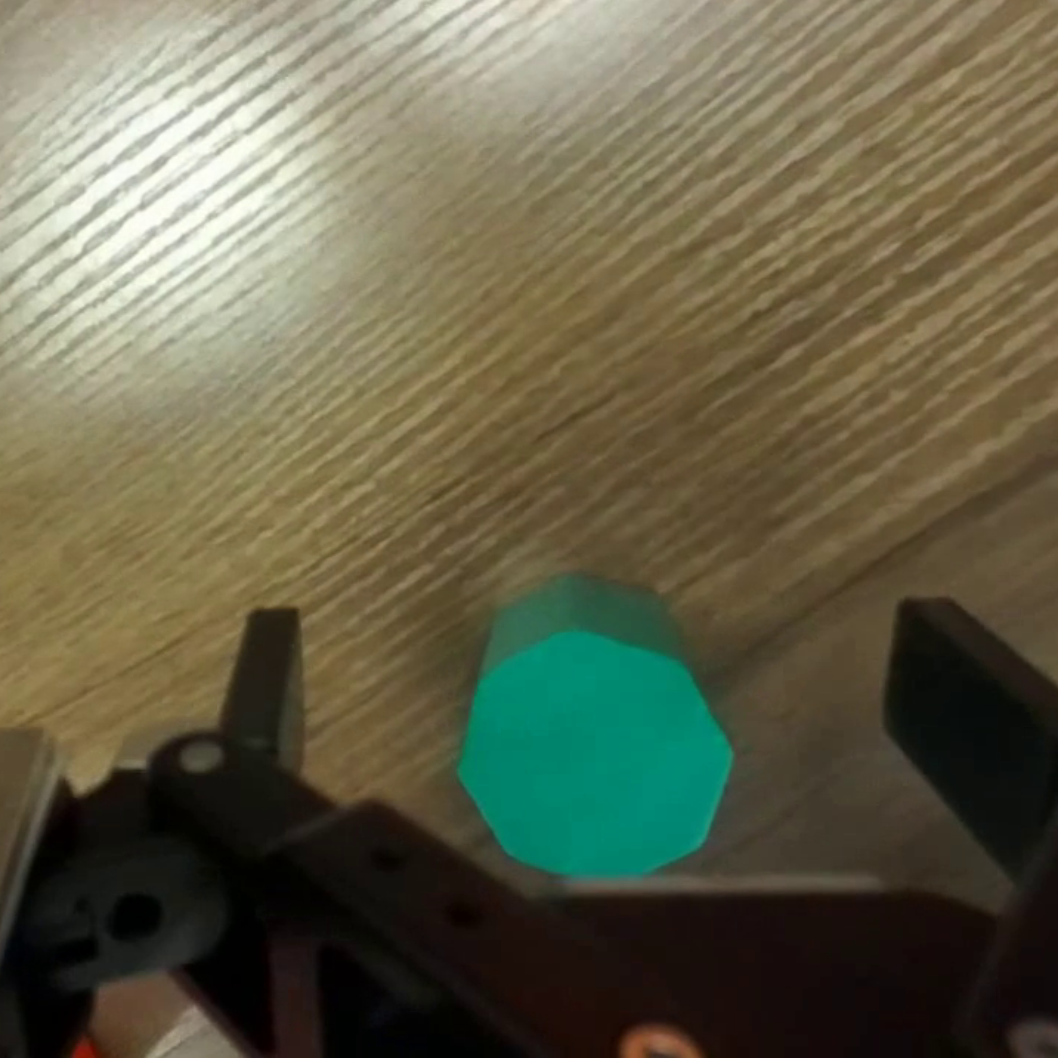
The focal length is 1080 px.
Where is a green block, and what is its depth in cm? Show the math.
Location: (600, 757)
Opposite edges: (473, 702), (732, 762)
Size in pixels = √((732 − 473)² + (762 − 702)²) = 266 px
Physical size ≈ 3.9 cm
Depth = focal length × physical size / size in pixels = 1080 × 3.9 / 266 = 15.8 cm
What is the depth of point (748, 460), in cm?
19.2
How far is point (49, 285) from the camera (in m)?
0.205
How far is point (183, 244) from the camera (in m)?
0.200
